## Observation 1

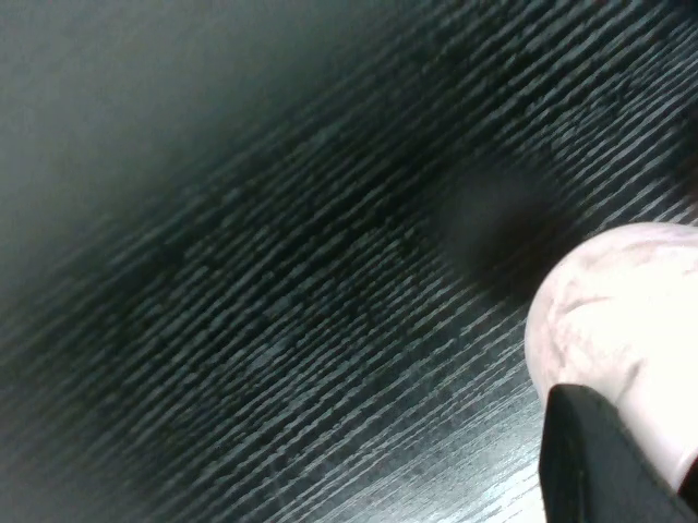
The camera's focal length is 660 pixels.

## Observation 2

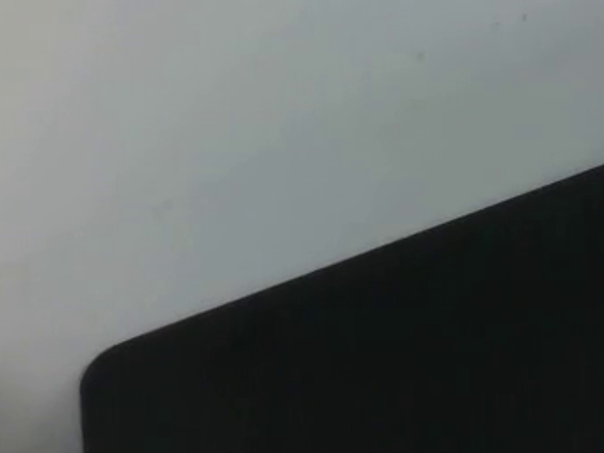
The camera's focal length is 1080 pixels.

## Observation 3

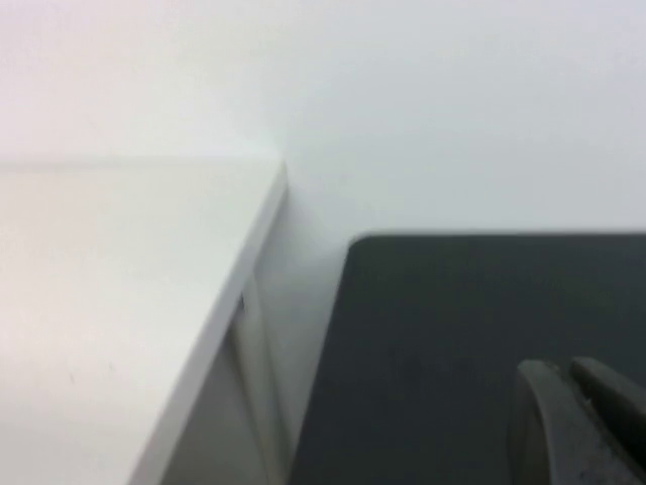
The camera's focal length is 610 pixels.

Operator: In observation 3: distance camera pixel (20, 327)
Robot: Approx. 484 mm
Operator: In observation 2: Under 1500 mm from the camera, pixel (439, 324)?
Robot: Yes
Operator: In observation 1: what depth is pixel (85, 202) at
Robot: Approx. 202 mm
